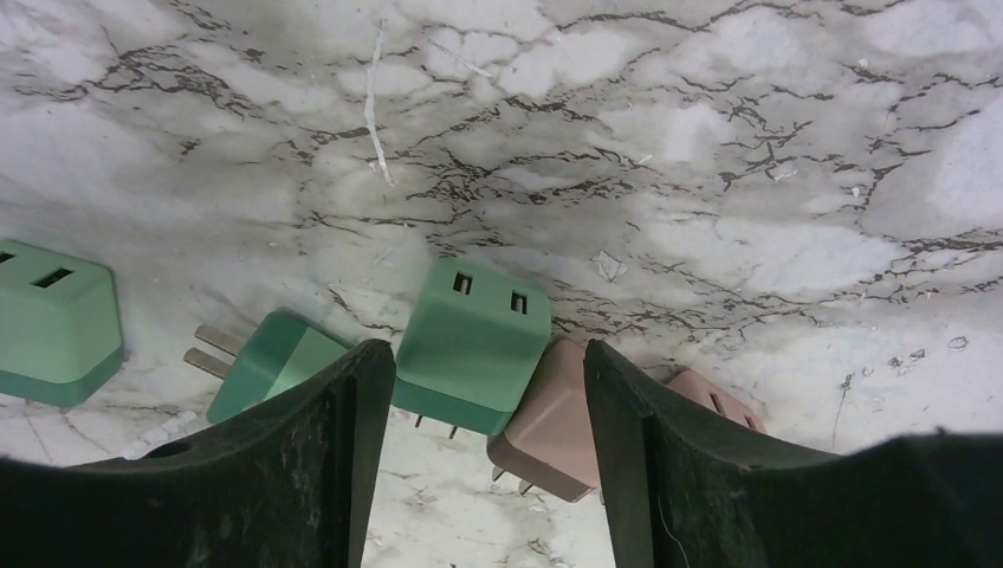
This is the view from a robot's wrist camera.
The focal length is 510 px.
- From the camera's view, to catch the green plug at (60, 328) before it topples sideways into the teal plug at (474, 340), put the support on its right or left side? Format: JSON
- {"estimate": "right"}
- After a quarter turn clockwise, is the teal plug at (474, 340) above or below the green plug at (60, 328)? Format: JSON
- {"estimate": "below"}
